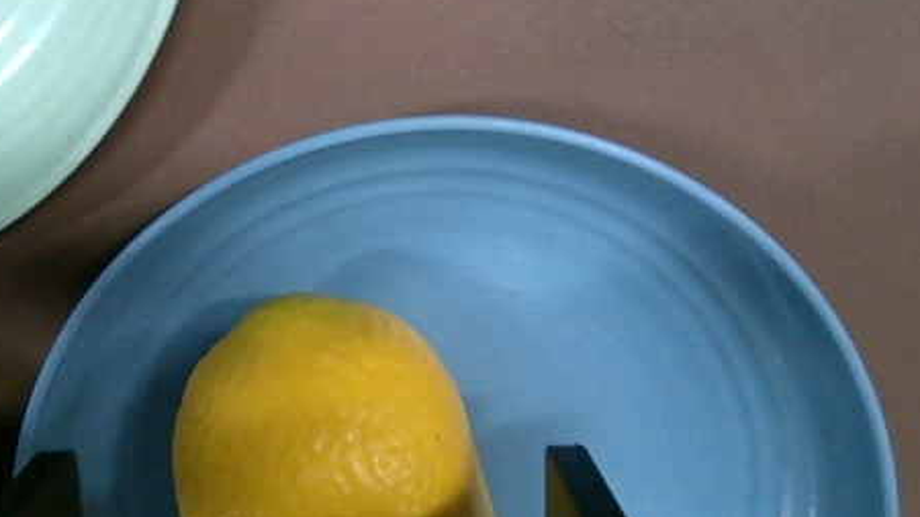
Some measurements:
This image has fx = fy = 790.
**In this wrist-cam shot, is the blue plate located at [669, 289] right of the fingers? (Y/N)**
Y.

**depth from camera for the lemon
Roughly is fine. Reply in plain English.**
The lemon sits 13 centimetres from the camera.

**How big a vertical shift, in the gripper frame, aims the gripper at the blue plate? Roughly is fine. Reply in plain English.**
The gripper-frame vertical offset from the gripper line to the blue plate comes out to 3 centimetres up.

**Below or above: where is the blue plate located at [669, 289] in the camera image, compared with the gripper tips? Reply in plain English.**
In the camera image, the blue plate located at [669, 289] is above the gripper tips.

